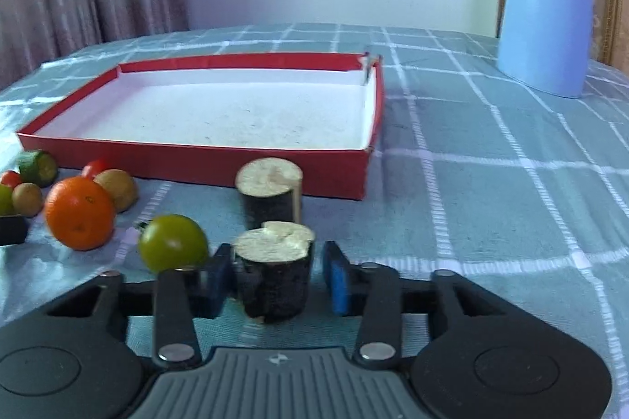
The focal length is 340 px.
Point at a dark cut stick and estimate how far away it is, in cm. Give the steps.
Position in the image: (267, 184)
Edge pixels: (241, 195), (301, 188)
Span in pixels = √((301 − 241)² + (195 − 188)²) = 60 px
Actual span ≈ 3.0 cm
Depth = focal length × actual span / span in pixels = 340 × 3.0 / 60 = 17.0 cm
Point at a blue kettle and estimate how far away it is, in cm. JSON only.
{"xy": [544, 48], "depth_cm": 32.0}
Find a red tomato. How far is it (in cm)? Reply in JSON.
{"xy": [10, 177], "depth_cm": 22.3}
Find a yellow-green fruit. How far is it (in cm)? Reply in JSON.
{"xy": [170, 241], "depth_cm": 15.0}
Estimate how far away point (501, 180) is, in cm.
20.5
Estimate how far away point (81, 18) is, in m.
0.898
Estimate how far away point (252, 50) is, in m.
0.496
